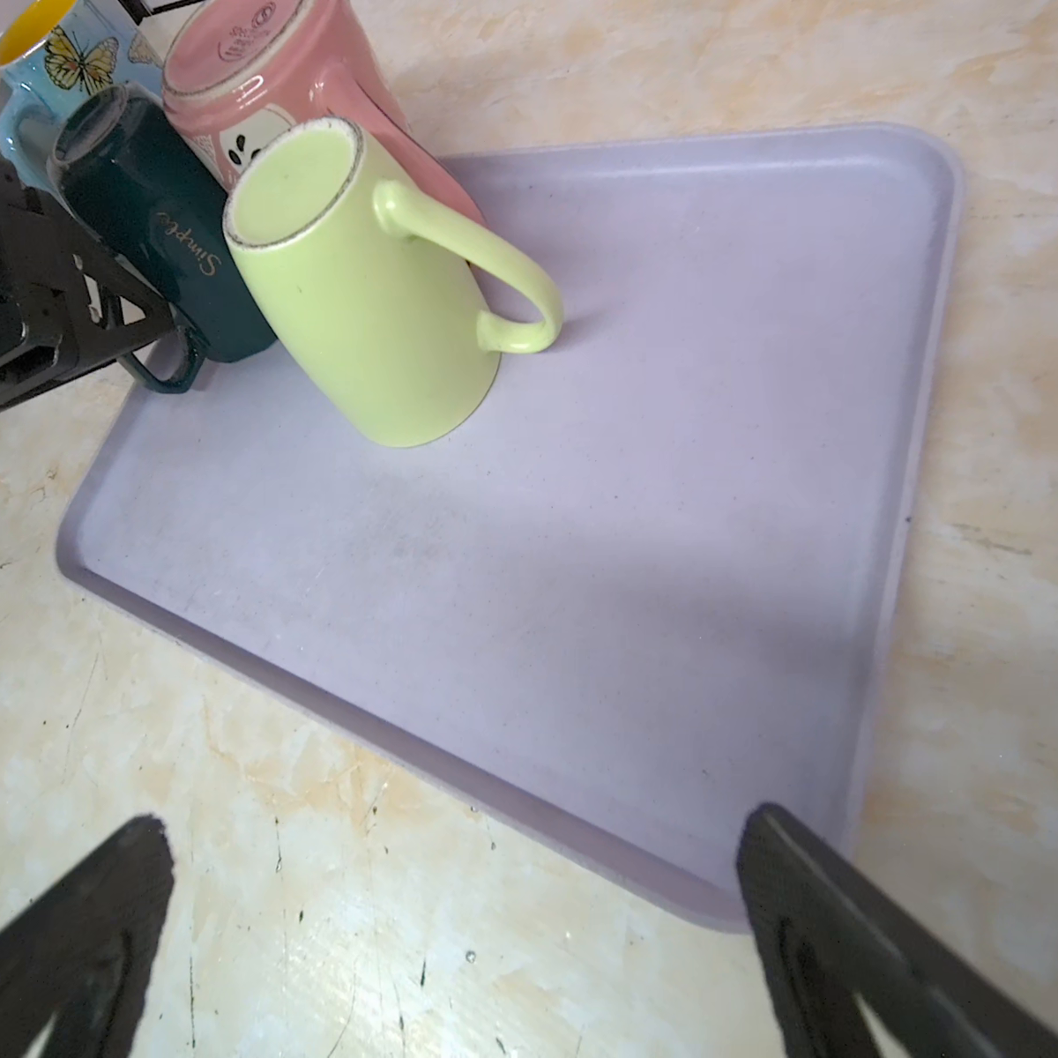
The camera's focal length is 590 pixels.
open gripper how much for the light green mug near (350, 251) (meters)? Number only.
0.080
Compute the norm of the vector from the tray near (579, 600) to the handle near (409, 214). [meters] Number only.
0.139
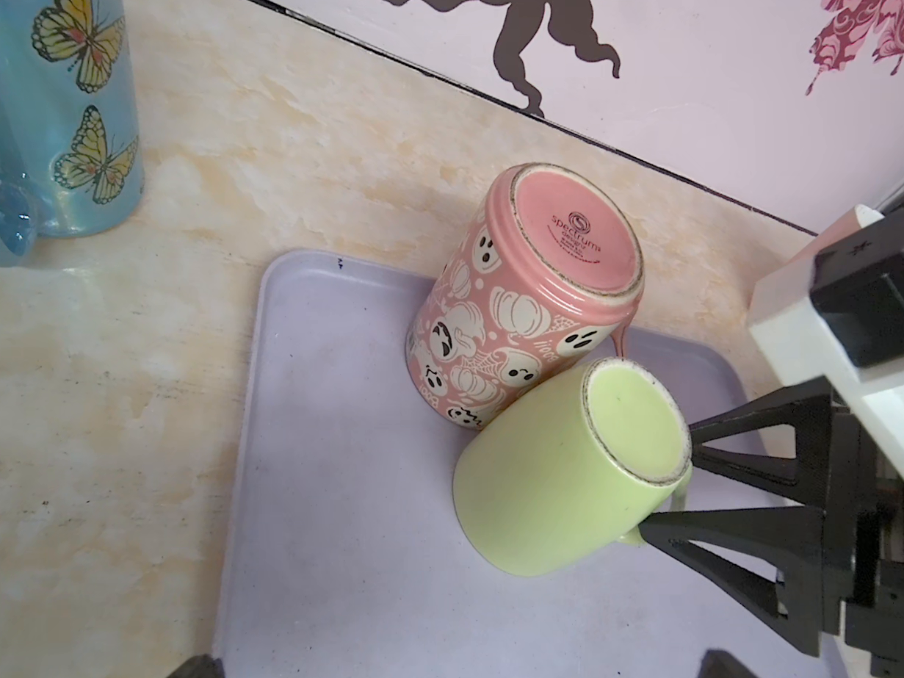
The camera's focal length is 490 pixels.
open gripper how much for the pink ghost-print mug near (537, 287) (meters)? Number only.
0.079
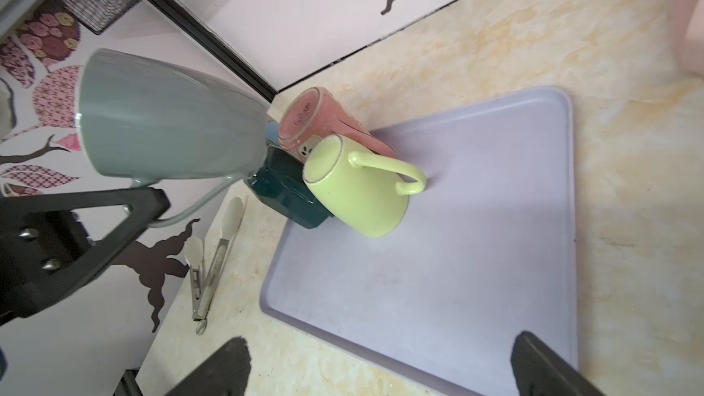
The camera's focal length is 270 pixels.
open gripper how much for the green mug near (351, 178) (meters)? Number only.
0.074
